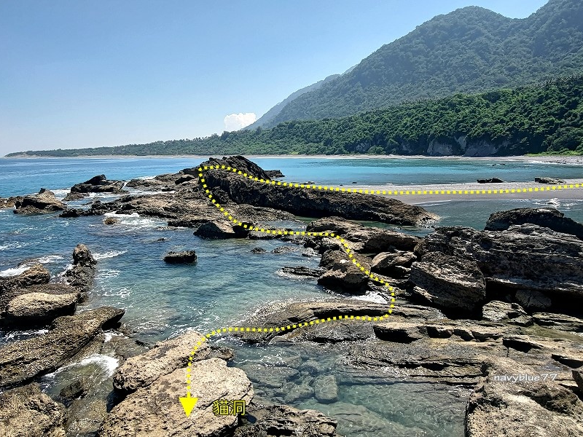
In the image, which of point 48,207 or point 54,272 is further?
point 48,207

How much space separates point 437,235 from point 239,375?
37.3 feet

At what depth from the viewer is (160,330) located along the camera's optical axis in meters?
12.7

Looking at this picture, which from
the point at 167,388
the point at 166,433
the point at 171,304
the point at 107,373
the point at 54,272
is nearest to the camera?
the point at 166,433

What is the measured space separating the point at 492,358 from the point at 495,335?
203cm

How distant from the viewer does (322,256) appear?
67.2 ft

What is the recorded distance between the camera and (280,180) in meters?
61.1

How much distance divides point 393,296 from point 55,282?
1569 centimetres

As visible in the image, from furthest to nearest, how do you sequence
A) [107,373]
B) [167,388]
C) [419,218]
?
[419,218], [107,373], [167,388]

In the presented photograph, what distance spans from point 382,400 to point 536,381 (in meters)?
3.42

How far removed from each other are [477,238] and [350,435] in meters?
10.6

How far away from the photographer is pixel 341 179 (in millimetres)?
64997

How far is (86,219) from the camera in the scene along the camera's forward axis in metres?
32.9

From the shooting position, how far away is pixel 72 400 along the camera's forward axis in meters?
8.87

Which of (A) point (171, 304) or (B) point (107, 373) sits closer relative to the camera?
(B) point (107, 373)

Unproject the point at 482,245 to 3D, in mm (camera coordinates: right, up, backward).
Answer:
(7971, -1142, -14862)

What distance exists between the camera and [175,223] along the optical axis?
30.5 metres

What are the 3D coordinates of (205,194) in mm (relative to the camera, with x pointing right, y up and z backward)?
(-9939, 2740, -41190)

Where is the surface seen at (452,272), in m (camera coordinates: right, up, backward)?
(6.20, -2.07, -13.75)

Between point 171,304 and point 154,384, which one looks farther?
point 171,304

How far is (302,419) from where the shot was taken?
7.74 m

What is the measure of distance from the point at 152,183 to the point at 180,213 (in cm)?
2556

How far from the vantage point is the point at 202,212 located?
3429 cm
